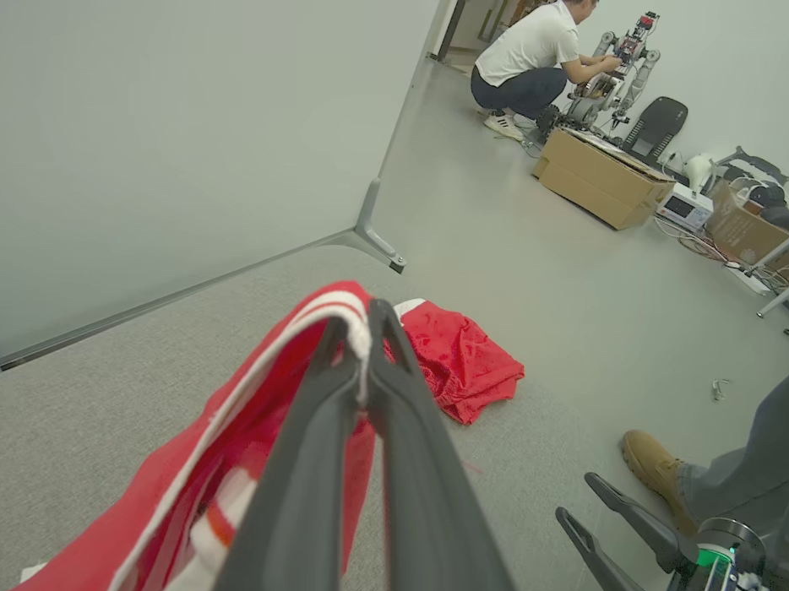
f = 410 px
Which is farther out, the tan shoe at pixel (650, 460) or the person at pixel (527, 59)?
the person
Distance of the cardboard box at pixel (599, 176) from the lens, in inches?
roughly 86.8 in
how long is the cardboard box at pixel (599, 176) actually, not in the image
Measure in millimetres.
roughly 693 mm
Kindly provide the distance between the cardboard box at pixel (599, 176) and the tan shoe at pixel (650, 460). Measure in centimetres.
roughly 179.8 cm
